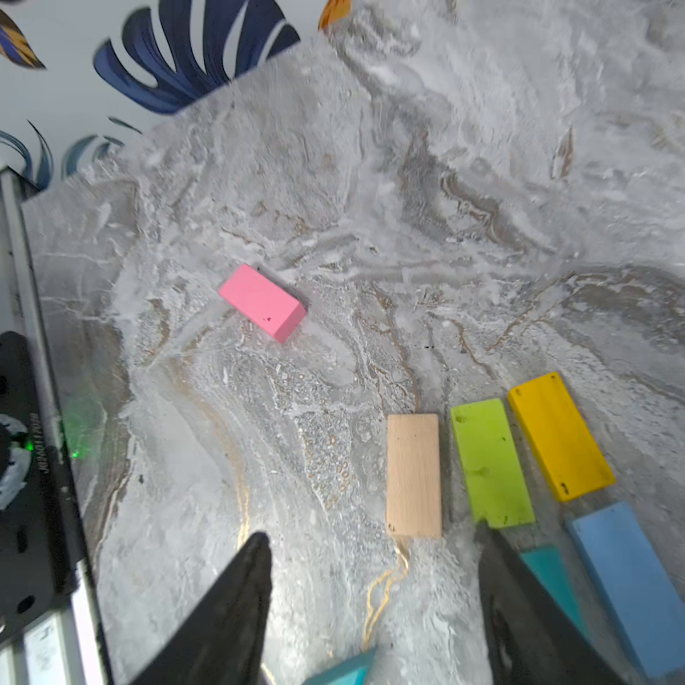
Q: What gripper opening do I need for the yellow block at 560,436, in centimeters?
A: ~3.2 centimeters.
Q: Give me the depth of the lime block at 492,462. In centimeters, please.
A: ~20.4 centimeters.
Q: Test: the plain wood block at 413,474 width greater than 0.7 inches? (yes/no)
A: Yes.
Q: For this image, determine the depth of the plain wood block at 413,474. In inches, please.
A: ~8.2 inches.
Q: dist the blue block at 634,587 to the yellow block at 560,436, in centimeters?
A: ~6.8 centimeters.
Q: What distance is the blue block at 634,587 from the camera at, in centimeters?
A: ~17.6 centimeters.
